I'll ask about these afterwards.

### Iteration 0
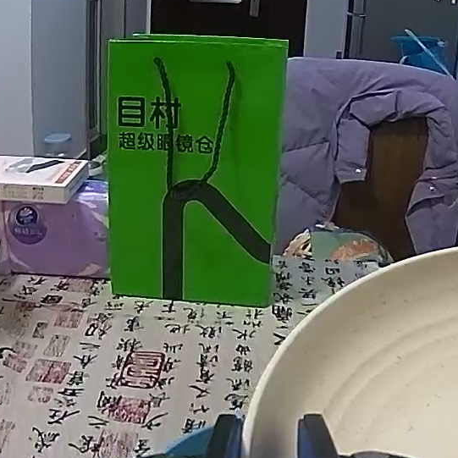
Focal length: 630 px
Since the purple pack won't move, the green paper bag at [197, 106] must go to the left in the image to meet it.

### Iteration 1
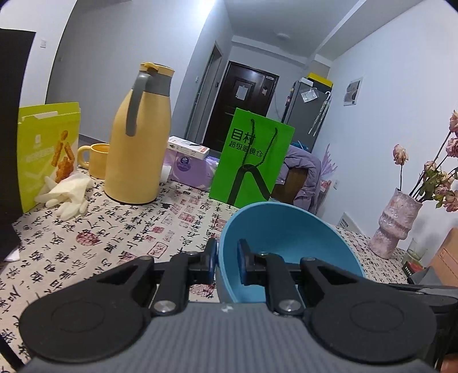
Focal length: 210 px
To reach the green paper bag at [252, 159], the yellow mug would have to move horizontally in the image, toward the right.
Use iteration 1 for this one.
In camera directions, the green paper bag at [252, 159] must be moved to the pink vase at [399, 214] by 53.0 centimetres to the right, 17.0 centimetres down and 4.1 centimetres back.
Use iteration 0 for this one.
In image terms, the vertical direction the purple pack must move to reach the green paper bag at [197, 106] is up.
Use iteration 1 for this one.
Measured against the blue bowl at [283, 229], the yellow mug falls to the left in the image.
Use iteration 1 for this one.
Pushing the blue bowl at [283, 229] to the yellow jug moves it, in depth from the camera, farther
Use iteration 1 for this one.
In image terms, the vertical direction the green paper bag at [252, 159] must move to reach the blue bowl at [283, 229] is down.
